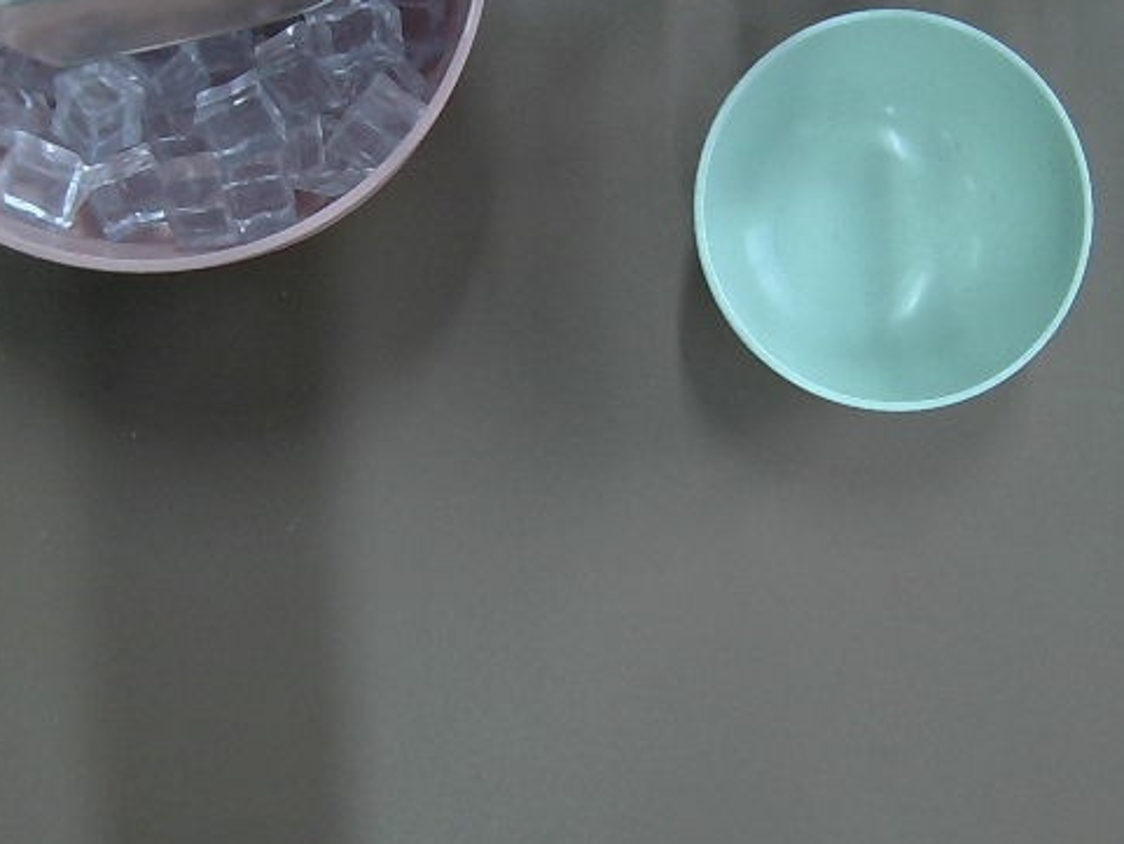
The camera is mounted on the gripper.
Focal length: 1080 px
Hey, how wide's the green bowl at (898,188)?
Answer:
13.5 cm
